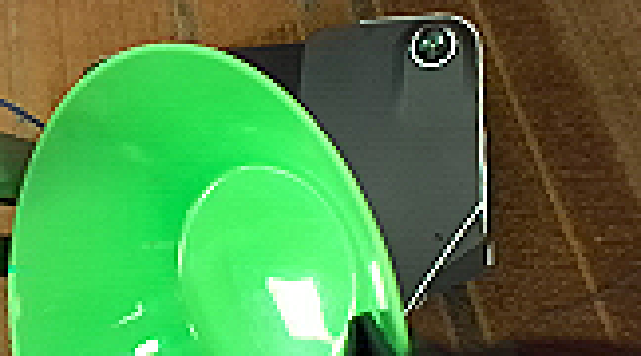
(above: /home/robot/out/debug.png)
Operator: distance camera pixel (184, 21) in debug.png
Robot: 0.912 m
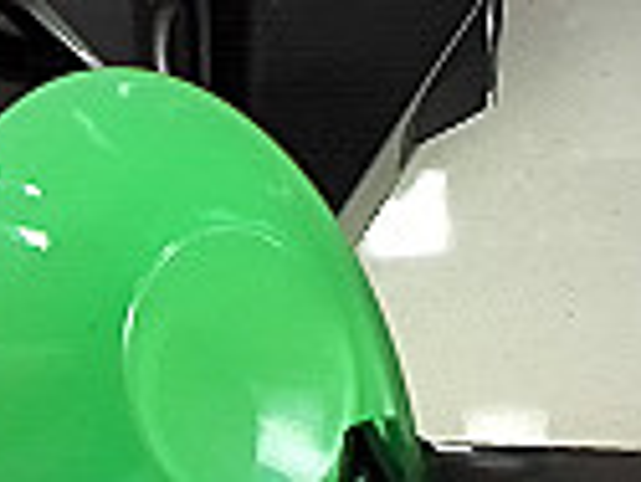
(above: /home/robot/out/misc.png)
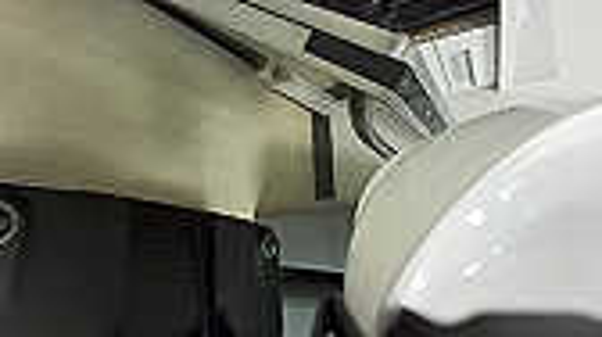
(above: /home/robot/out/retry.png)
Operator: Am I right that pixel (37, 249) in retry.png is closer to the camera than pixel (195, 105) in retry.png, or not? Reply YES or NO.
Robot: YES
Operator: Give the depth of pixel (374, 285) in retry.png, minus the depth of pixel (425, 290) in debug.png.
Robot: -0.214 m
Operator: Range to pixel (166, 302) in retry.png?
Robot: 0.569 m
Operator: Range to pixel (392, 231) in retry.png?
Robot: 0.211 m
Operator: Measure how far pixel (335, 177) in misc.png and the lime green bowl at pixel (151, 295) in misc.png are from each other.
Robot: 0.229 m
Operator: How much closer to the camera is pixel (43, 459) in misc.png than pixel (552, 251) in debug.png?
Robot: 0.438 m
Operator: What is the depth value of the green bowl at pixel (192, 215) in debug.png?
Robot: 0.187 m
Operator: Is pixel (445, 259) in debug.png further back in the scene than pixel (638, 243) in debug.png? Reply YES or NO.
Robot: NO
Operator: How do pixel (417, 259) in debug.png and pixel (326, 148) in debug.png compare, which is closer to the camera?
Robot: Pixel (326, 148) in debug.png
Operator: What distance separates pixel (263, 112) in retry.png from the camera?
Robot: 1.308 m
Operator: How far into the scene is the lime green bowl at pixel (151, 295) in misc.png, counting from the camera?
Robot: 0.185 m
